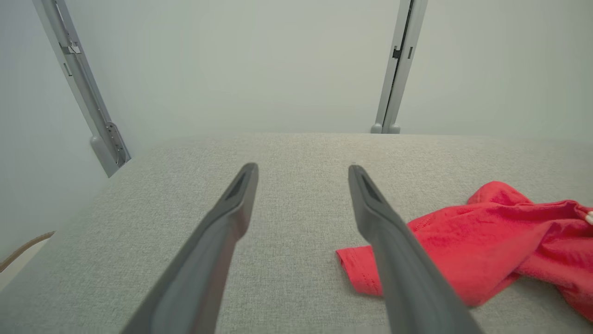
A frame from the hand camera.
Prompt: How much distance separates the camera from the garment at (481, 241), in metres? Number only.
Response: 0.223

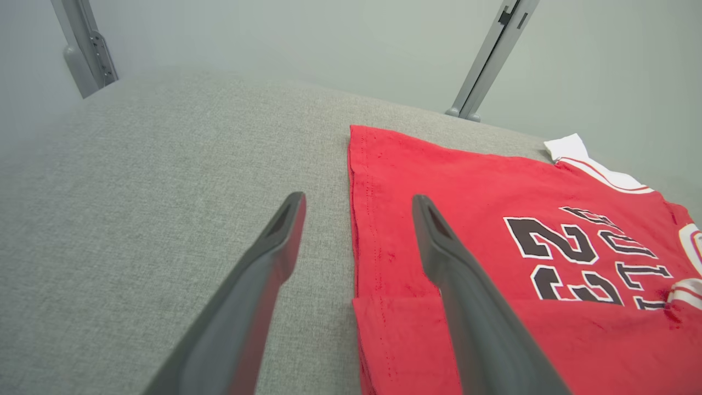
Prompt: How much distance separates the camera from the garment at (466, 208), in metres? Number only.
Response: 0.245

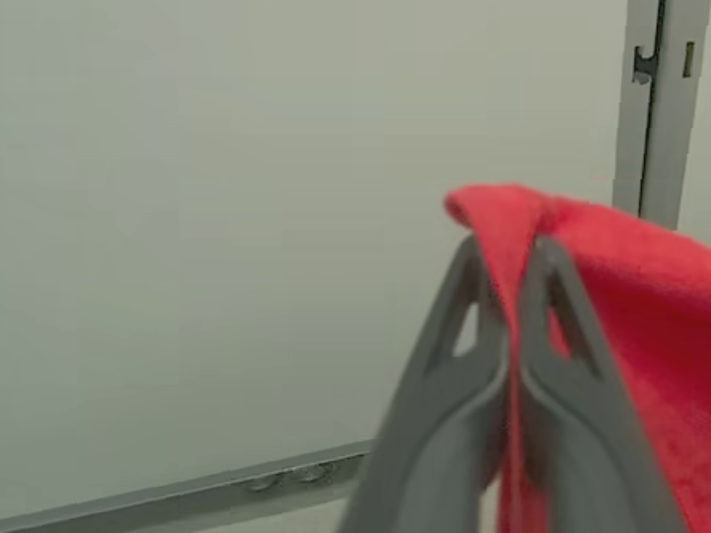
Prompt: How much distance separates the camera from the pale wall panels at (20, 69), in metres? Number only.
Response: 0.618

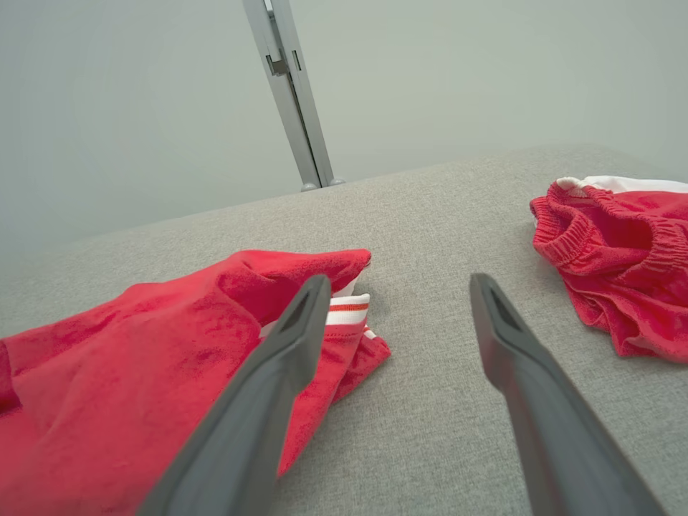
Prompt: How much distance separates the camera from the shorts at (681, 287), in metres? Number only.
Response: 0.174

